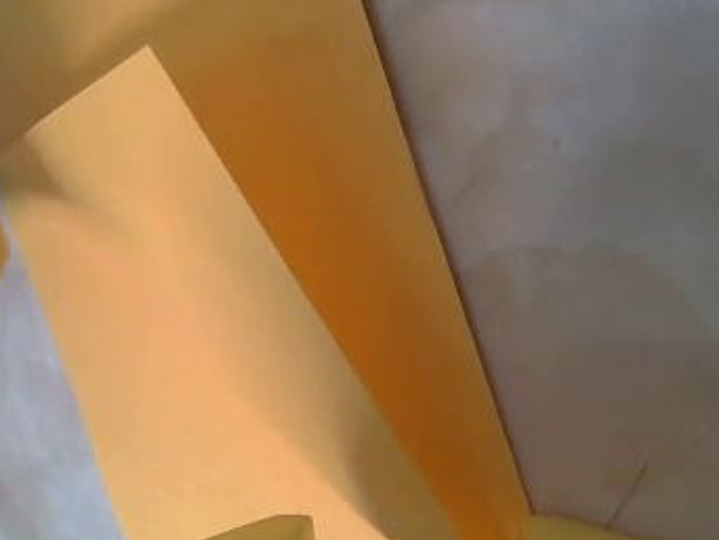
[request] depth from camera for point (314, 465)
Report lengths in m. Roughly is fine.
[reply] 0.11 m.
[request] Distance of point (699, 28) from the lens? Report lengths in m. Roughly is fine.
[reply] 0.06 m.
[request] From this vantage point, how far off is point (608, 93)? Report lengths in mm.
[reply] 67 mm.
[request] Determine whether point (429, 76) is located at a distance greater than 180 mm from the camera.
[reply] No.
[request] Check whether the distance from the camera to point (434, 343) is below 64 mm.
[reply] No.
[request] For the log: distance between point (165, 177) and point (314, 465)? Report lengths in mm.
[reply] 43 mm.
